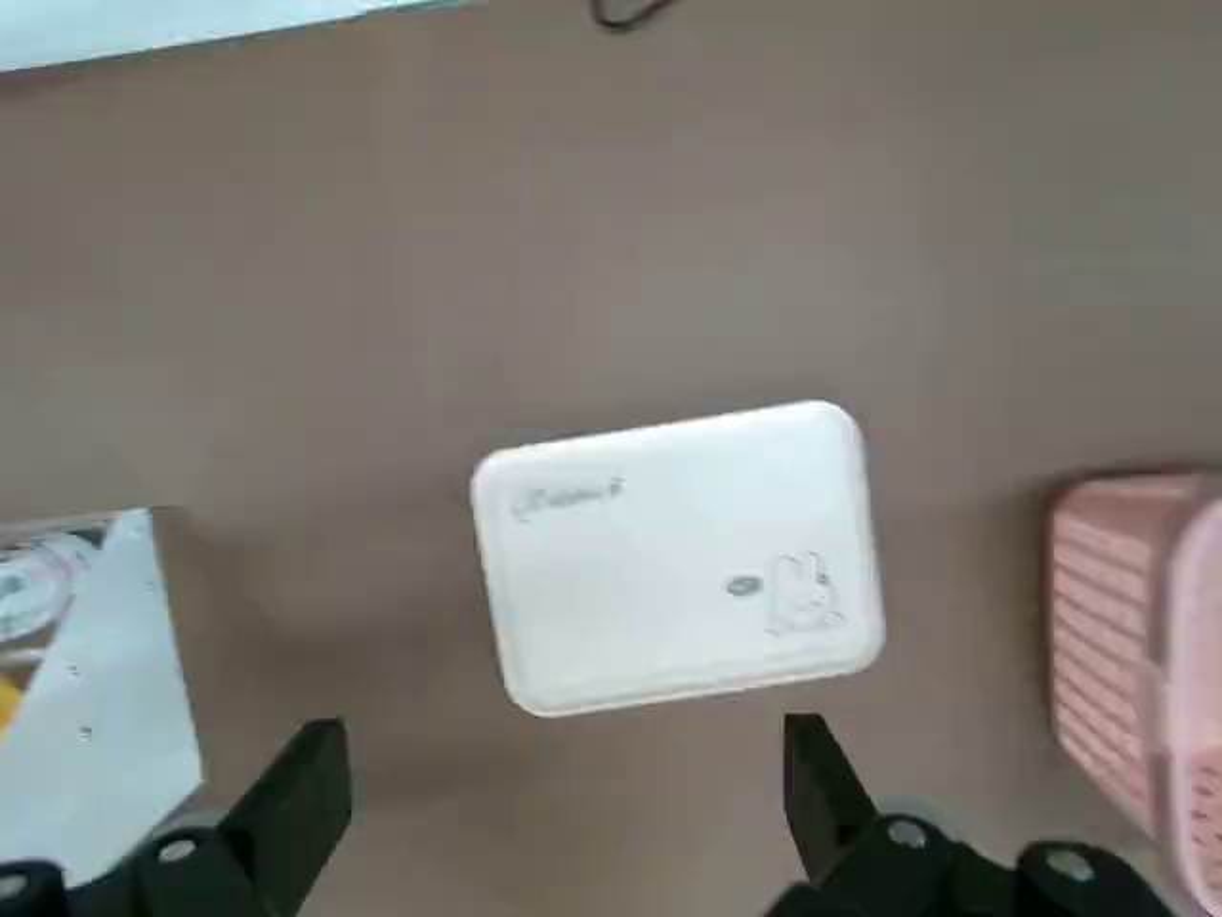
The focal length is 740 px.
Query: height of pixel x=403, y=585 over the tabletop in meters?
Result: 0.000 meters
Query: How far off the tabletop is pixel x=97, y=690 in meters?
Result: 0.093 meters
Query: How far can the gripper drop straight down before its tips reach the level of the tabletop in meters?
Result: 0.436 meters
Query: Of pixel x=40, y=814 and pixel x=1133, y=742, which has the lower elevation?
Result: pixel x=1133, y=742
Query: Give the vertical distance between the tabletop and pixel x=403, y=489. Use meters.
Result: 0.000 meters
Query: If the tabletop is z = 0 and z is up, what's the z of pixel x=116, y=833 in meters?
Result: 0.100 meters
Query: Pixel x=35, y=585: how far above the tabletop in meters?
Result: 0.079 meters
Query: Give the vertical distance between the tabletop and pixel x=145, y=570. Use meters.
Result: 0.017 meters
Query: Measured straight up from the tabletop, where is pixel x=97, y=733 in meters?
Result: 0.101 meters
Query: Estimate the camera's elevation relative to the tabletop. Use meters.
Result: 0.586 meters
